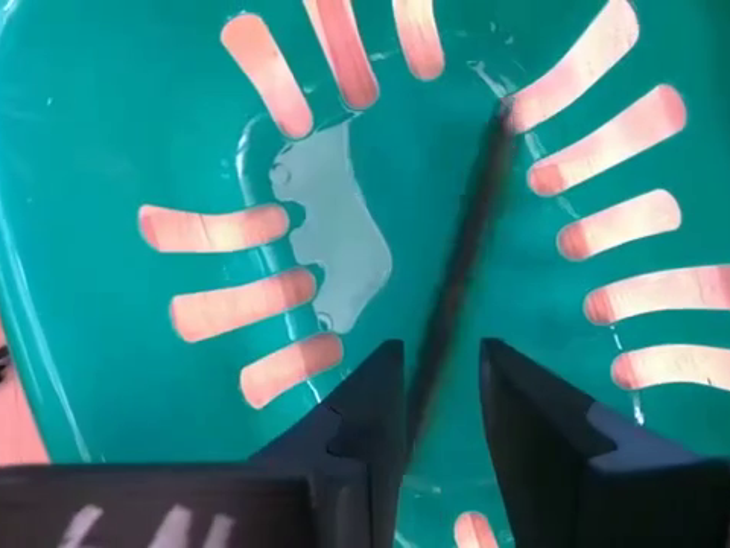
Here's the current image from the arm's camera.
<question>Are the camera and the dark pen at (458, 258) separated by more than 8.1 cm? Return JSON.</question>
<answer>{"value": true}</answer>
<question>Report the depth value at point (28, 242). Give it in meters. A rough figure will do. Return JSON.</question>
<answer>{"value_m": 0.09}</answer>
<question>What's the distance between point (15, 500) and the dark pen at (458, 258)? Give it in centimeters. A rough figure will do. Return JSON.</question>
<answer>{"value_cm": 16}</answer>
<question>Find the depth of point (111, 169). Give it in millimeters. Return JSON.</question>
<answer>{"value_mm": 126}</answer>
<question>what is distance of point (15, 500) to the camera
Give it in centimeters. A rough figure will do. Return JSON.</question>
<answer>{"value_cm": 4}</answer>
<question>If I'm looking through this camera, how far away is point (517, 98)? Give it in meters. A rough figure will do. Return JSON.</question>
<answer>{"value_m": 0.18}</answer>
